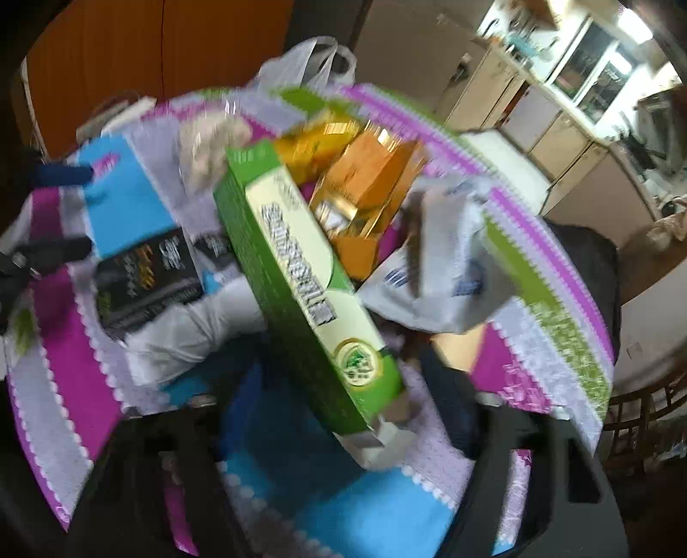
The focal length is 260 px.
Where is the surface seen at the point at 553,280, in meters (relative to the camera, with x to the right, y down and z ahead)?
(0.235, -0.002, 0.230)

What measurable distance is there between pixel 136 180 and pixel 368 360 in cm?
21.9

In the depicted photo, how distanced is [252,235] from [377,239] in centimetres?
6.9

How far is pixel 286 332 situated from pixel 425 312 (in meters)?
0.065

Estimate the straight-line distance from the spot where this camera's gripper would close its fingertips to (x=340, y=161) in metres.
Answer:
0.113

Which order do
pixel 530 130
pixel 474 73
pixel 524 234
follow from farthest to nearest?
1. pixel 530 130
2. pixel 474 73
3. pixel 524 234

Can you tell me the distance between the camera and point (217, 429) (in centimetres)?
6.3

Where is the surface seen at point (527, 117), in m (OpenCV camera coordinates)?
(1.855, -1.689, 1.800)

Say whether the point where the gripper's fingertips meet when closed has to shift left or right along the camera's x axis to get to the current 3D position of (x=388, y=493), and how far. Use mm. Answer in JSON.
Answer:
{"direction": "right", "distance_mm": 21}

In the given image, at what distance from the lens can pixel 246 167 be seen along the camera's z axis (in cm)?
10.7

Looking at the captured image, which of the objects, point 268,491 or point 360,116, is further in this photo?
point 360,116

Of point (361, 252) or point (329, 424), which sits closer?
point (329, 424)

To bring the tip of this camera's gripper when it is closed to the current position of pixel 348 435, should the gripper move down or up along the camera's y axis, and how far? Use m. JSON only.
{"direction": "down", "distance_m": 0.026}

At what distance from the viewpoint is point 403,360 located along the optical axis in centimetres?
14.4

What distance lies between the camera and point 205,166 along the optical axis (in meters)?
0.138

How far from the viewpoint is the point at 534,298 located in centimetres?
20.4

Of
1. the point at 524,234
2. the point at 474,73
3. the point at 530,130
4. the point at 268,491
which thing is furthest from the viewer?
the point at 530,130

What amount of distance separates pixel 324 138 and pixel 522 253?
222 mm

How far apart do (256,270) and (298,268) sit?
2.5 centimetres

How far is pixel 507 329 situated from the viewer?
0.177m

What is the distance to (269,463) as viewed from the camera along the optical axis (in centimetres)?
10.1

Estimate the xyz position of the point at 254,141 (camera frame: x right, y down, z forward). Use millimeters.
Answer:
(-82, -125, 199)

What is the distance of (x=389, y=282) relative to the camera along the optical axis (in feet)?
0.414

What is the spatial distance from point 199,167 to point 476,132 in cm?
245.7

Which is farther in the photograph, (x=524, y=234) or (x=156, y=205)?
(x=524, y=234)

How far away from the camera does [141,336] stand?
0.091m

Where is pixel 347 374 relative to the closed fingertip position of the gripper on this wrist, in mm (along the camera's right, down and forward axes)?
(-1, -4, -40)
